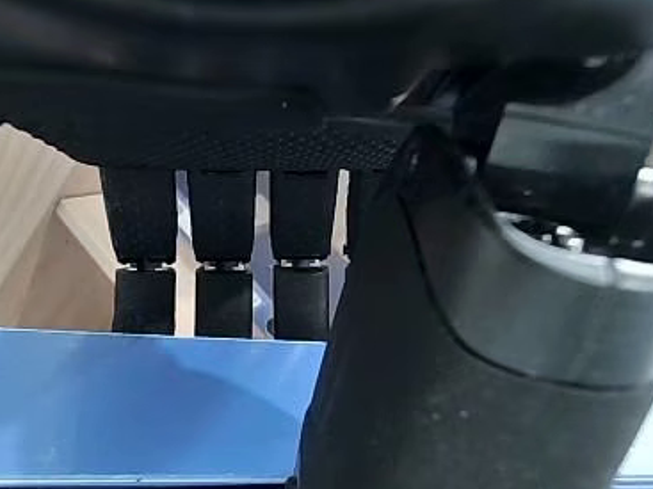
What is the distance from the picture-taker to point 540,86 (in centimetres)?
6.0

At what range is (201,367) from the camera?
120mm

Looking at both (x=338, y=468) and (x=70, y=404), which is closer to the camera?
(x=338, y=468)

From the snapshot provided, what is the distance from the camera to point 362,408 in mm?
74

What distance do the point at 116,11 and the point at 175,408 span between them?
0.279 feet

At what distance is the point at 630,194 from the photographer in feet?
0.212

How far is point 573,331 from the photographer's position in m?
0.062

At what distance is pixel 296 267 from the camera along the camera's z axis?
0.143m

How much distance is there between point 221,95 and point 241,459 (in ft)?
0.248

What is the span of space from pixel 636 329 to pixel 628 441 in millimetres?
22

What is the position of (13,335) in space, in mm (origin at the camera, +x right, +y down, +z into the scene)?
(-79, 23, 129)

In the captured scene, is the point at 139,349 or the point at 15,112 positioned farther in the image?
the point at 139,349

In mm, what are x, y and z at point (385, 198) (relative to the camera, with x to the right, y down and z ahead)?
(7, -5, 65)

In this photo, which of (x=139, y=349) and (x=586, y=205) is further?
(x=139, y=349)

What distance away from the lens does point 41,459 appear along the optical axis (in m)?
0.108

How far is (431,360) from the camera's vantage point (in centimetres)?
6.6

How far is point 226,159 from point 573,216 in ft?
0.217

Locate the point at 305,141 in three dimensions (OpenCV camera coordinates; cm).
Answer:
(-0.4, -1.8, 9.6)

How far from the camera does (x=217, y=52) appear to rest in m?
0.062

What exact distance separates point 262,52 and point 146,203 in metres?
0.078

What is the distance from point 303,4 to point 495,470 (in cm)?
6.4
